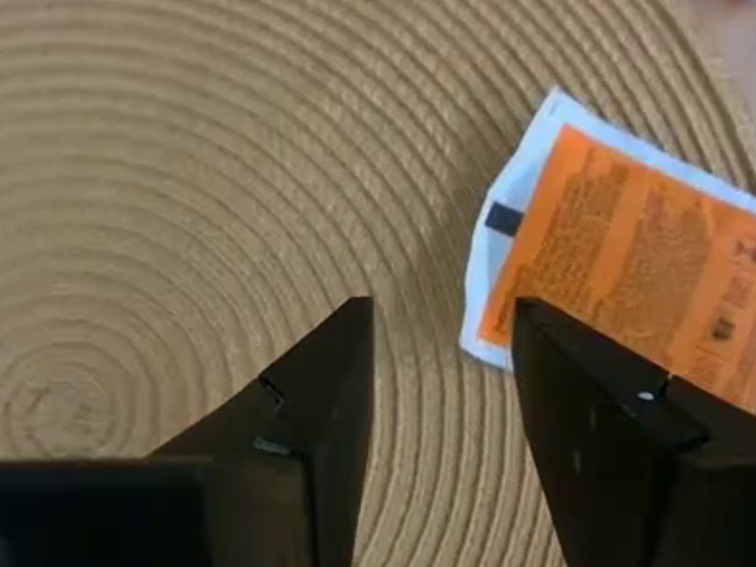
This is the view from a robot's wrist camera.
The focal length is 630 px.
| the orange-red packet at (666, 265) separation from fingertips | 0.071 m |
